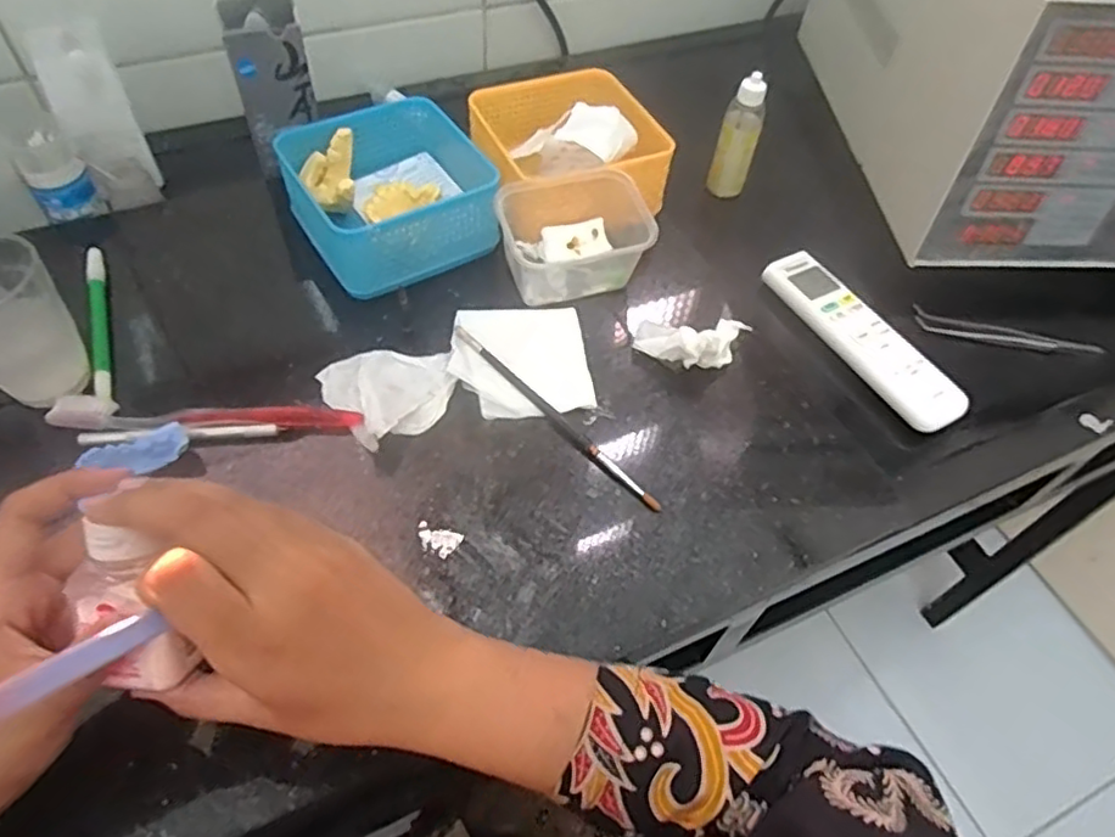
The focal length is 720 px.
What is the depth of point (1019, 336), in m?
0.566
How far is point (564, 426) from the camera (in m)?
0.473
